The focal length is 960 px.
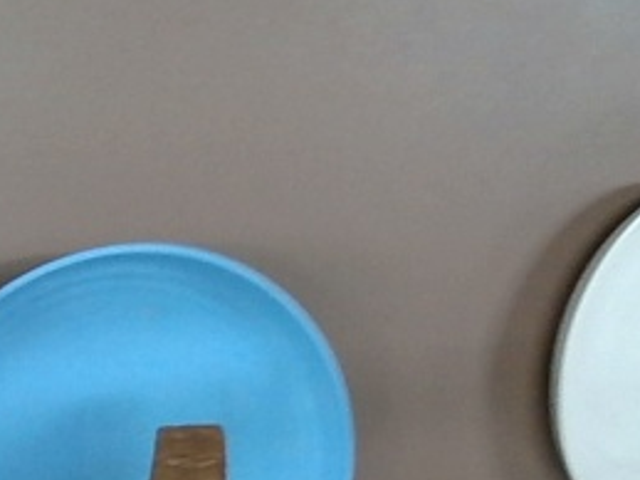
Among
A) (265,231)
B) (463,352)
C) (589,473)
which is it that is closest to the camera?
(265,231)

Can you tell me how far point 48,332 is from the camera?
1.194 feet

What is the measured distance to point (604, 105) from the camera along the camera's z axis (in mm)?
500

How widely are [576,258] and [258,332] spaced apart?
0.186 meters

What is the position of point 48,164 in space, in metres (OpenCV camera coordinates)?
(-0.105, -0.029, 0.366)

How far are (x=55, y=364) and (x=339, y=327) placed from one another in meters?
0.133

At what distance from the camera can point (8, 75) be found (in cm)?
35.6

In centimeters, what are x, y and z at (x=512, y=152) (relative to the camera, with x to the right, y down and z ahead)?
(9.0, -4.0, 47.6)

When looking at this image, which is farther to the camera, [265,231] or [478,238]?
[478,238]

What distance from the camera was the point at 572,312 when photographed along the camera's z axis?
19.11 inches

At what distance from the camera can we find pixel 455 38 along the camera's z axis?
1.484 ft

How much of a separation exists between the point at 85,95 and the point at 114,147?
0.023 meters

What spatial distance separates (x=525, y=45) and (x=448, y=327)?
135 millimetres

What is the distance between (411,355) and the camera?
1.514ft

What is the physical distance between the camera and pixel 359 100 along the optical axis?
431 millimetres

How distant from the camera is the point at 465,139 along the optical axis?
46.1 cm

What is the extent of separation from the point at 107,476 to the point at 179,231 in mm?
106

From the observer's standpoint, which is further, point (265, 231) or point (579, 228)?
point (579, 228)

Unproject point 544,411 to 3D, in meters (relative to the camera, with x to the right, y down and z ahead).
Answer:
(0.117, 0.091, 0.509)

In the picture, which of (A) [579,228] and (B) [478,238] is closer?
(B) [478,238]

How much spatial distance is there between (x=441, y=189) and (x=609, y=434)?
17.7 centimetres

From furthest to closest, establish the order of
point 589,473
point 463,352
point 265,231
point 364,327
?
point 589,473 → point 463,352 → point 364,327 → point 265,231

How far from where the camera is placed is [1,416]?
36.1 cm
